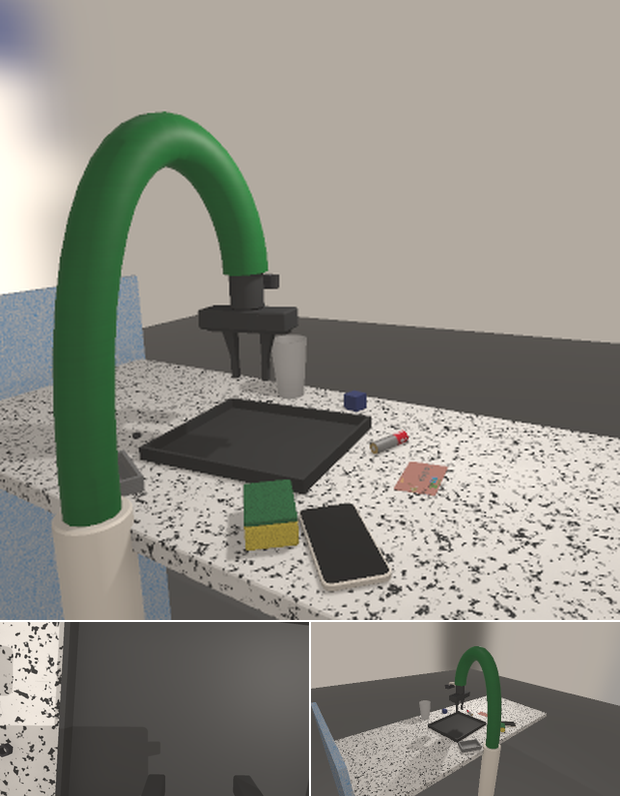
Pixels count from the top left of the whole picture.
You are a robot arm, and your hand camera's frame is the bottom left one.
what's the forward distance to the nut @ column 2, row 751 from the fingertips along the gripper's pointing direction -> 108 mm
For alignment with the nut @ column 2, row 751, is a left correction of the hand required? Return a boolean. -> true
